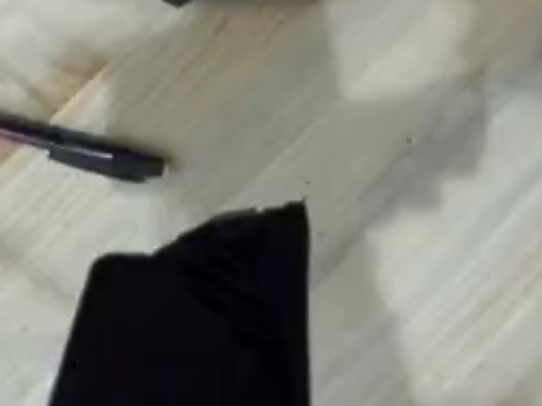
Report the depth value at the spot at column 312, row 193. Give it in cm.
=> 41.5 cm
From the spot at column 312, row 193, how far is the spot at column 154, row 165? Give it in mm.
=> 84 mm
